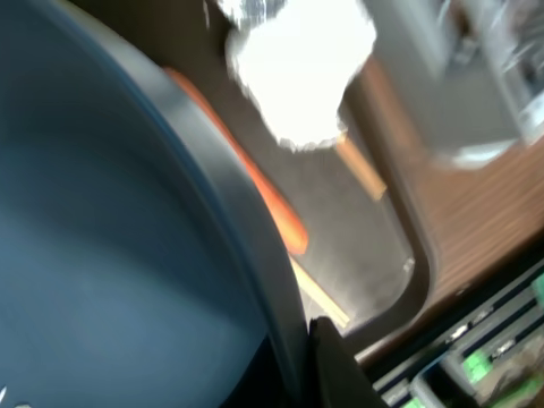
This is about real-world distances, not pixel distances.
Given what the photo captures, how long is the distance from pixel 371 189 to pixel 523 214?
14.1 centimetres

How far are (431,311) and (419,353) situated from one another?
0.115 ft

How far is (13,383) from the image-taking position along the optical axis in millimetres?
146

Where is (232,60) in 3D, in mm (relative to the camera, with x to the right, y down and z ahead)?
(-22, -82, 213)

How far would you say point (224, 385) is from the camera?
4.82 inches

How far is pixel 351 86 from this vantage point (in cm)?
24.5

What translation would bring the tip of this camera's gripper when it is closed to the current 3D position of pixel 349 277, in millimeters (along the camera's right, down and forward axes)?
(51, 21, 177)

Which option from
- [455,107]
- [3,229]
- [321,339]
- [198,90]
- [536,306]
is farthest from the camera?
[536,306]

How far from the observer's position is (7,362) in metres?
0.14

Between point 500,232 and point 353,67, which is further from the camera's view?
point 500,232

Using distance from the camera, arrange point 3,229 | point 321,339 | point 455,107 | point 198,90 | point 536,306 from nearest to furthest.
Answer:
1. point 321,339
2. point 3,229
3. point 455,107
4. point 198,90
5. point 536,306

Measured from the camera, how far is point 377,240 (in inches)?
10.68

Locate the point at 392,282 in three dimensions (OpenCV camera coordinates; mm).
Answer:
(94, 61, 279)

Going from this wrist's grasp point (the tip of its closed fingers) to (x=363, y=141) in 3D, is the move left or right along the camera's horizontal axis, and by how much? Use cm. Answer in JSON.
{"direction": "right", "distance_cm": 5.8}

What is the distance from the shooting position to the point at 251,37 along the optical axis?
0.20 meters

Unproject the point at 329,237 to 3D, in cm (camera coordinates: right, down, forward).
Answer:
(4.2, 2.4, 26.5)

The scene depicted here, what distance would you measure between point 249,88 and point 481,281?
0.792ft

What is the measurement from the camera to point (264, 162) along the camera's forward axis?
9.83 inches

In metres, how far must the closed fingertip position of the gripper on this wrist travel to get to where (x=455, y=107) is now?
0.17

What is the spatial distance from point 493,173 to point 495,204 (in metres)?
0.03

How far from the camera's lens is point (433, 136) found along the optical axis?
0.799ft

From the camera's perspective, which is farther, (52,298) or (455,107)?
(455,107)

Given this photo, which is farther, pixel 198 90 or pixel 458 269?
pixel 458 269

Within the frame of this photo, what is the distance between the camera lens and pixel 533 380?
29.6cm

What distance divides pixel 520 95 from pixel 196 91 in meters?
0.18

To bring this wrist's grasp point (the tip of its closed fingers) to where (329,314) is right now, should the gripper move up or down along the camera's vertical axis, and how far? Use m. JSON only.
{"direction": "down", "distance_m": 0.049}

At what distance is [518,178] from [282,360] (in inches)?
11.85
